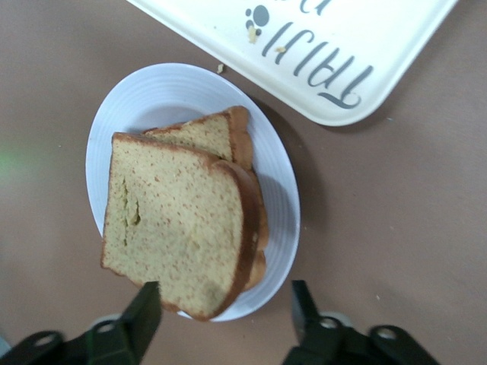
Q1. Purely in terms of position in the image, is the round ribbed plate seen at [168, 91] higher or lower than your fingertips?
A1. higher

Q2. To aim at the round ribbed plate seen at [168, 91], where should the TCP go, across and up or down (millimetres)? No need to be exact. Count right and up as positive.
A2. -48, 123

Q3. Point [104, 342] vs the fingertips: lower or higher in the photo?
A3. lower

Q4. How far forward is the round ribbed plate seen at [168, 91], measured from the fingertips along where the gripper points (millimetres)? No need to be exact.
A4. 80

